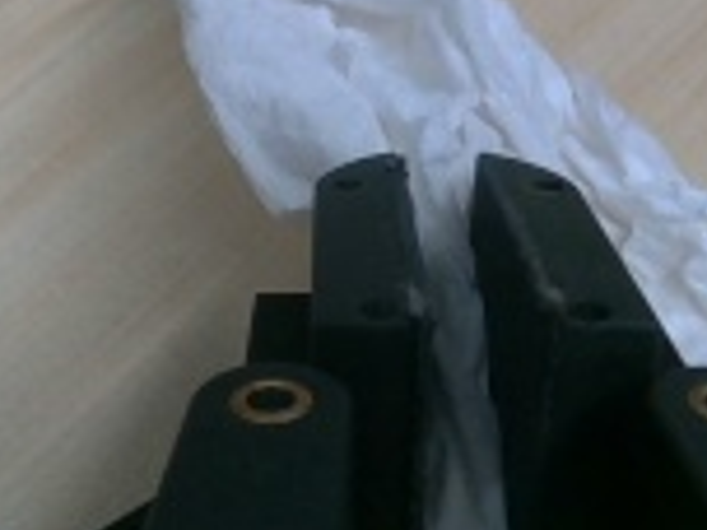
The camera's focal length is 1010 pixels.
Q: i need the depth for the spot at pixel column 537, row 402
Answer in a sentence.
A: The spot at pixel column 537, row 402 lies at roughly 8.1 cm from the camera.
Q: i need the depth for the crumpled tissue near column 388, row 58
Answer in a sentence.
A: The crumpled tissue near column 388, row 58 lies at roughly 13.3 cm from the camera.
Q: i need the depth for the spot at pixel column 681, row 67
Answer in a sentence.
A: The spot at pixel column 681, row 67 lies at roughly 15.8 cm from the camera.
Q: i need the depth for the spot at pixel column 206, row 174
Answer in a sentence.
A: The spot at pixel column 206, row 174 lies at roughly 13.6 cm from the camera.
